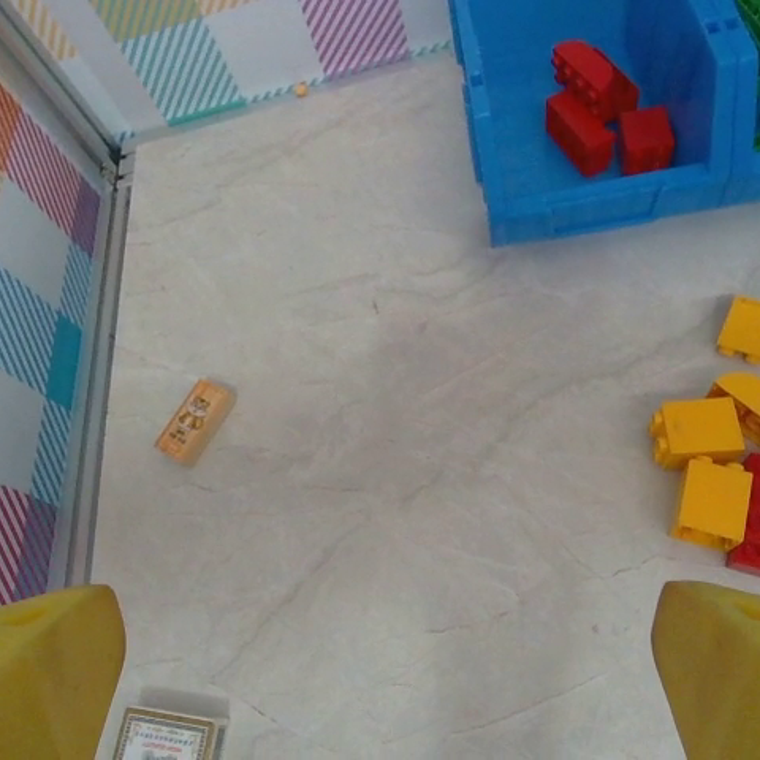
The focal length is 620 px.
**Question:** If the camera swivels sideways, in which direction, right or left, does the small labelled box at (170, 733) get centred before it is lost?
**Answer:** left

**Question:** From the wrist camera's view, which side of the small tan block at (195, 418) faces away from the gripper: right or left?
**Answer:** left

